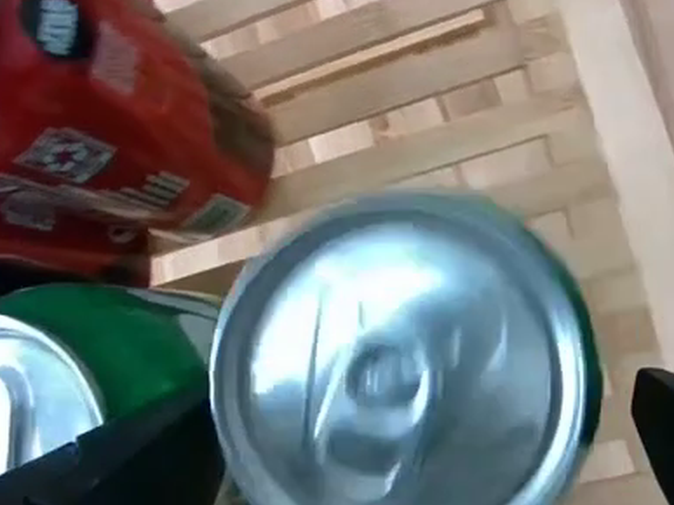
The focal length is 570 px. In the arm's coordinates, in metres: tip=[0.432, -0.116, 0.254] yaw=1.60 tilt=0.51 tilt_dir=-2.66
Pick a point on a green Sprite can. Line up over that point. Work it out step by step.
Green Sprite can: at (403, 371)
Spot straight below the gripper: (440, 397)
Offset right in the image: about -0.001 m
Offset up in the image: about 0.005 m
Image right, in the arm's axes = (cos(yaw), sin(yaw)) = (cos(1.60), sin(1.60)) = (-0.029, 1.000)
Image up, in the arm's axes = (-sin(yaw), cos(yaw)) = (-1.000, -0.029)
Move = offset right * image right + offset up * image up = -0.001 * (-0.029, 1.000) + 0.005 * (-1.000, -0.029) = (-0.005, -0.001) m
Target = tip + move = (0.432, -0.116) + (-0.005, -0.001) = (0.427, -0.117) m
Distance to move = sqrt((-0.005)^2 + (-0.001)^2) = 0.005 m
Lined up already (within 0.02 m)? 0.005 < 0.02, so yes
